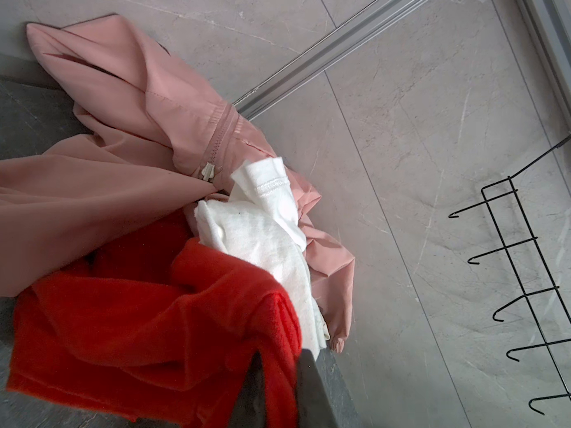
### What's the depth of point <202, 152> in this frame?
24.9 centimeters, roughly.

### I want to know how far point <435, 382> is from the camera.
I'd say 53.1 centimeters.

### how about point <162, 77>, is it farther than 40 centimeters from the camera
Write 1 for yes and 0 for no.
0

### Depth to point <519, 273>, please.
I'd estimate 45.0 centimeters.

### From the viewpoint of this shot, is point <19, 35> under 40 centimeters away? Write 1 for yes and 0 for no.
1

